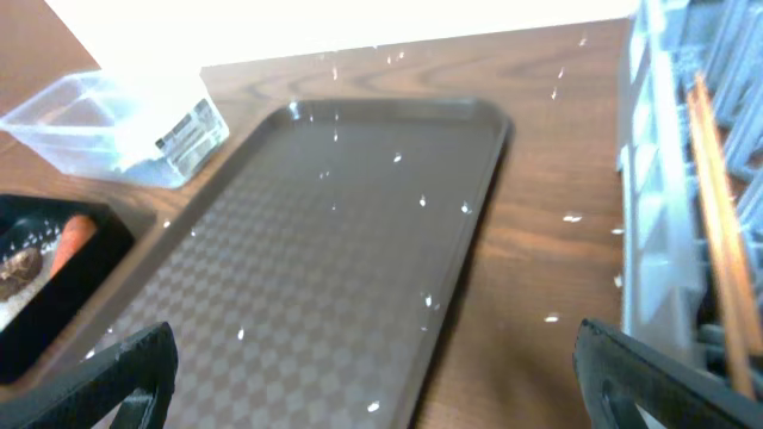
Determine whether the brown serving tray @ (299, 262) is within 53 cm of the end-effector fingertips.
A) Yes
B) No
A)
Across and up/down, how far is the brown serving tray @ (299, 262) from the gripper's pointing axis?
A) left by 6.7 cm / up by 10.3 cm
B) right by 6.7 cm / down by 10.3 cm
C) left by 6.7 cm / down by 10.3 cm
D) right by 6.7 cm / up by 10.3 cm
C)
